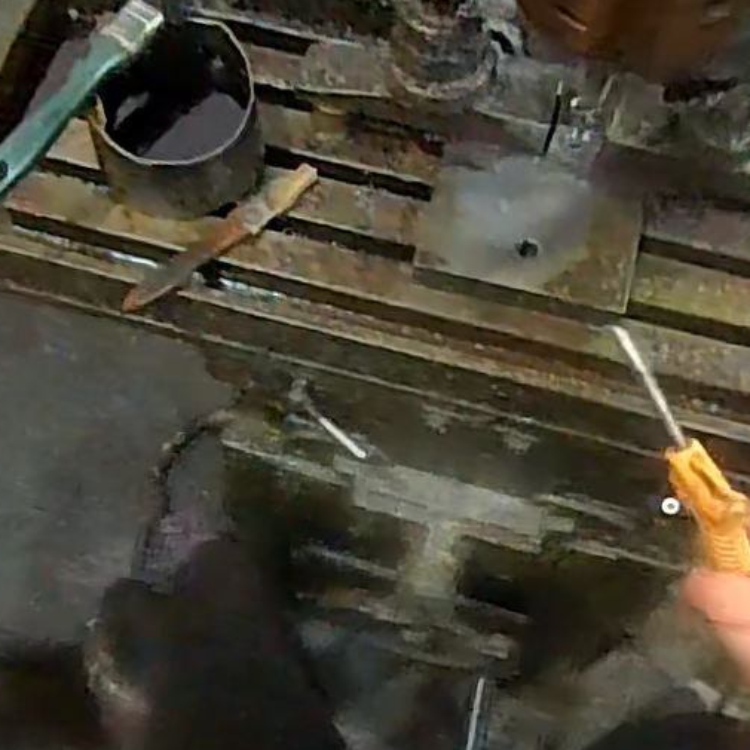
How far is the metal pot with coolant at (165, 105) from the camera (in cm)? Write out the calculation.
Edges: (190, 16), (190, 219)
Real size across the view ~ 12.9 cm
Size in pixels = 219 - 16 = 203 px
Focal length ~ 830 px
Distance = focal length * real size / size in pixels = 830 * 12.9 / 203 = 52.7 cm
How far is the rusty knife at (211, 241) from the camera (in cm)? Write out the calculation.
Edges: (127, 314), (315, 168)
Real size across the view ~ 15.1 cm
Size in pixels = sqrt((315 - 127)**2 + (314 - 168)**2) = 238 px
Distance = focal length * real size / size in pixels = 830 * 15.1 / 238 = 52.7 cm
